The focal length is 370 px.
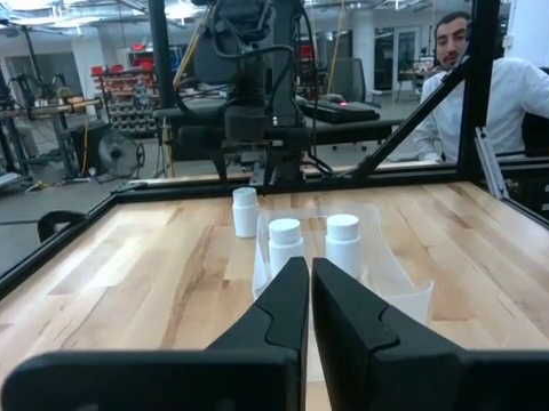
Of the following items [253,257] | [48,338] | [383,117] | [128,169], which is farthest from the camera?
[128,169]

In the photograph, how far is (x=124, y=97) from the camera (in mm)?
3626

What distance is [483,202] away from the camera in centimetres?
64.3

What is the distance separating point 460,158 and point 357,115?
0.458m

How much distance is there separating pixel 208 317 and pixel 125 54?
4417 millimetres

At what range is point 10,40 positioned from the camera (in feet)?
12.247

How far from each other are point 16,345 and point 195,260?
0.221m

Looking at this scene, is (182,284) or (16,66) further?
(16,66)

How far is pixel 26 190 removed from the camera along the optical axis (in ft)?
11.408

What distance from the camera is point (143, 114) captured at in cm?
371.6

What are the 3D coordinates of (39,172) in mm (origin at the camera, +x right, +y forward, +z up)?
(-2401, 3761, 333)

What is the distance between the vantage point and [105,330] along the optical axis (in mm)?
391

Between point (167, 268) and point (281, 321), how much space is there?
0.466 meters

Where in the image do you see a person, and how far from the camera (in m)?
[501, 97], 0.943 m

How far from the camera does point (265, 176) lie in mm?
758

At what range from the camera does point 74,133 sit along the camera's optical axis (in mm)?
3434

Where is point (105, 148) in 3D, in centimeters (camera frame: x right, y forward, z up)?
(-157.2, 344.5, 52.7)

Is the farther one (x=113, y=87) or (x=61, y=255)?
(x=113, y=87)
